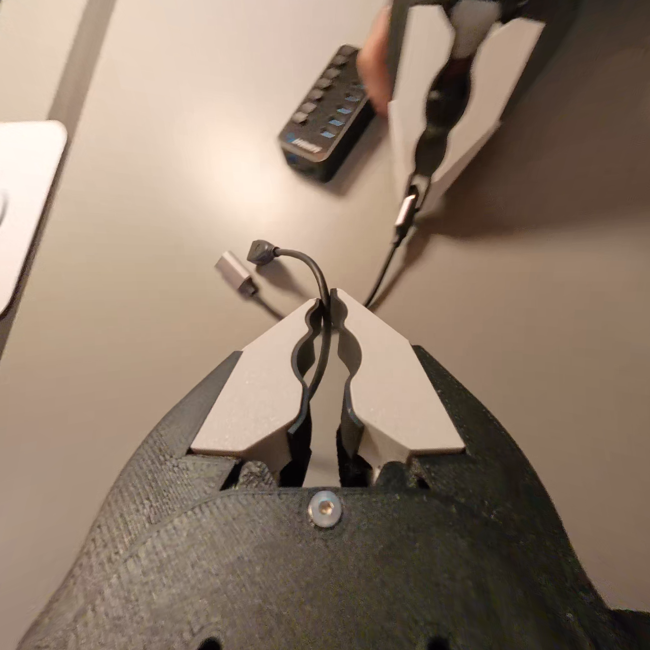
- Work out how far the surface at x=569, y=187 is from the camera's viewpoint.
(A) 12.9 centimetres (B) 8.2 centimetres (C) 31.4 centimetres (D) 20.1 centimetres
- (D)
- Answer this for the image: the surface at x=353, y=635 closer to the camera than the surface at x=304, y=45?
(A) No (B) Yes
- (B)
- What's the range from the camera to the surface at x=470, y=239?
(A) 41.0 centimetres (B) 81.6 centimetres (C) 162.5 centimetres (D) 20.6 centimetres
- (D)
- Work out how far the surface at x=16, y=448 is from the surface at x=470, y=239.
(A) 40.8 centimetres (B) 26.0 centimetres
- (A)
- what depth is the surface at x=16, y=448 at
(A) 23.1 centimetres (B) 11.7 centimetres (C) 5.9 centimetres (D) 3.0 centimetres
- (A)
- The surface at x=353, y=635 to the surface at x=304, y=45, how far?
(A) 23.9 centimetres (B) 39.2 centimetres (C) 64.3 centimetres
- (B)
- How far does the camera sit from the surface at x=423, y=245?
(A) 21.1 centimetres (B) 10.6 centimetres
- (A)
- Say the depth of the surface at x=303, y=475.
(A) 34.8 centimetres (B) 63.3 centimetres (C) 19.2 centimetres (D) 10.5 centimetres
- (C)
